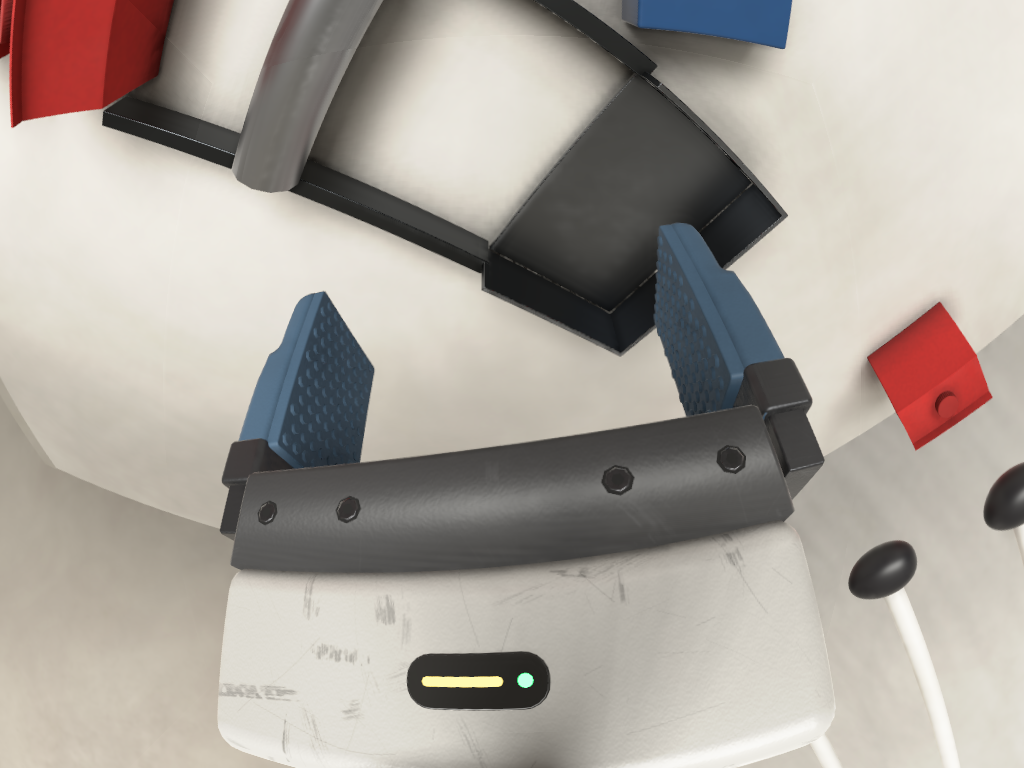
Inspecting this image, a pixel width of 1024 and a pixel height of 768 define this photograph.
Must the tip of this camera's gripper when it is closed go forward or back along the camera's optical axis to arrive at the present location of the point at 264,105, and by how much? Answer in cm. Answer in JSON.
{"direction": "forward", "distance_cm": 3.7}

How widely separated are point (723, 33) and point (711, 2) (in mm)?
19

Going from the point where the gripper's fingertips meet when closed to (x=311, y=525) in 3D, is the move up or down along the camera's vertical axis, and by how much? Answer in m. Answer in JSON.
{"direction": "down", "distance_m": 0.048}

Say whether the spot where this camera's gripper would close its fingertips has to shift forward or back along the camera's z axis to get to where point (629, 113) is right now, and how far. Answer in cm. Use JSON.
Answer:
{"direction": "forward", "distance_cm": 9.9}

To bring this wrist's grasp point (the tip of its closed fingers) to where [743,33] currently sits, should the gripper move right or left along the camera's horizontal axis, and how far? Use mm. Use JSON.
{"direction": "right", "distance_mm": 128}

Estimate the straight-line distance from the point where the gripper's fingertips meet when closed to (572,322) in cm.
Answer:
19.8

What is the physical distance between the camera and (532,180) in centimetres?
27.7

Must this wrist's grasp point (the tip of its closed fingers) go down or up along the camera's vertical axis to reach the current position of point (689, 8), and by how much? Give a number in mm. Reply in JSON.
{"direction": "up", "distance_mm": 166}

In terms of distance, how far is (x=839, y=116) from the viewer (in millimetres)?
218

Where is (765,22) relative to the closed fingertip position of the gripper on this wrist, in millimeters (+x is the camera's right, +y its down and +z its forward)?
(140, -170, 25)

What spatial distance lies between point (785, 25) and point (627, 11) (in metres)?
0.090

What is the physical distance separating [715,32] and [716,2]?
18 millimetres

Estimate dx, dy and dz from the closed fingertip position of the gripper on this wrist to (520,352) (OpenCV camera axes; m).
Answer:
(0.012, -0.006, 0.287)

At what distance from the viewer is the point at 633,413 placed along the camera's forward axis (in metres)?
0.511

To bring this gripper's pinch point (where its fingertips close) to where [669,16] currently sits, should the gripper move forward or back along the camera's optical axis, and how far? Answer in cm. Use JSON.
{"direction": "forward", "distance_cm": 3.1}

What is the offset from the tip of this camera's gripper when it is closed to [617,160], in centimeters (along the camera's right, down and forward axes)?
(7.2, -12.0, 12.6)

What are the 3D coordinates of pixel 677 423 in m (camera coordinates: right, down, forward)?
(0.026, 0.006, 0.066)

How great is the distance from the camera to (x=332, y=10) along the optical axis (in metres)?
0.135

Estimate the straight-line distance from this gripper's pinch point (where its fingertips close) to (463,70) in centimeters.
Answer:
18.1

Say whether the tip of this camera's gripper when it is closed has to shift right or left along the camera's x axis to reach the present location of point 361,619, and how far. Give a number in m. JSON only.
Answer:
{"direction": "left", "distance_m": 0.017}
